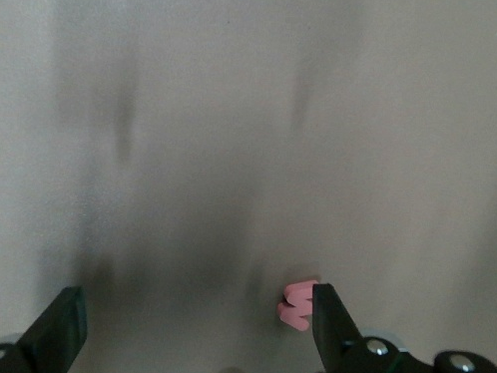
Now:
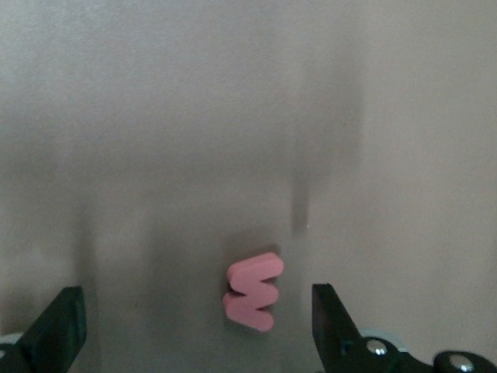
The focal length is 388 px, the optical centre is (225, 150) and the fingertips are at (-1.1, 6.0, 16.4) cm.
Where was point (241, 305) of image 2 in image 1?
[290, 313]
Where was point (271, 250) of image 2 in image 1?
[315, 277]
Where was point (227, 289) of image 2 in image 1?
[282, 300]
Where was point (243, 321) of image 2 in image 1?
[290, 323]
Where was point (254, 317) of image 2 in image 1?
[297, 322]
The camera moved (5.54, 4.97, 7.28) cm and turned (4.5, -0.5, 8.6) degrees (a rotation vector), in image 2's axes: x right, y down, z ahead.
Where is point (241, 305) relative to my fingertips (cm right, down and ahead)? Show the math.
In image 1: (290, 313)
Lens distortion: small
Corrected for the turn = (290, 313) rotated by (-4.5, 0.5, -8.6) degrees = (323, 338)
Parallax in x = 323 - 241 = 82 px
Pixels from centre = 323 - 225 = 98 px
Depth = (focal length * move right - pixels from centre * move ahead) / parallax = (388 * 5.54 - 98 * 7.28) / 82 = (2149.52 - 713.44) / 82 = 1436.08 / 82 = 17.5 cm
Right of the camera = (x - centre x) * depth / focal length = (241 - 225) * 17.5 / 388 = 0.7 cm
Down from the camera = (y - centre y) * depth / focal length = (305 - 150) * 17.5 / 388 = 7.0 cm
Offset = (right, down, depth) - fingertips = (0.7, 7.0, 17.5) - (-1.1, 6.0, 16.4) = (1.8, 1.0, 1.1) cm
Is that point where the fingertips would close? maybe
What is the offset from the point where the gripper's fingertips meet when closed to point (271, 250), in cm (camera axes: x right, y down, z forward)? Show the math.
In image 1: (315, 277)
Lens distortion: small
Corrected for the turn = (315, 277) rotated by (-4.5, 0.5, -8.6) degrees = (342, 296)
Parallax in x = 342 - 271 = 71 px
Pixels from centre = 342 - 225 = 117 px
Depth = (focal length * move right - pixels from centre * move ahead) / parallax = (388 * 5.54 - 117 * 7.28) / 71 = (2149.52 - 851.76) / 71 = 1297.76 / 71 = 18.3 cm
Right of the camera = (x - centre x) * depth / focal length = (271 - 225) * 18.3 / 388 = 2.2 cm
Down from the camera = (y - centre y) * depth / focal length = (250 - 150) * 18.3 / 388 = 4.7 cm
Offset = (right, down, depth) - fingertips = (2.2, 4.7, 18.3) - (-1.1, 6.0, 16.4) = (3.3, -1.3, 1.9) cm
Is that point where the fingertips would close? no
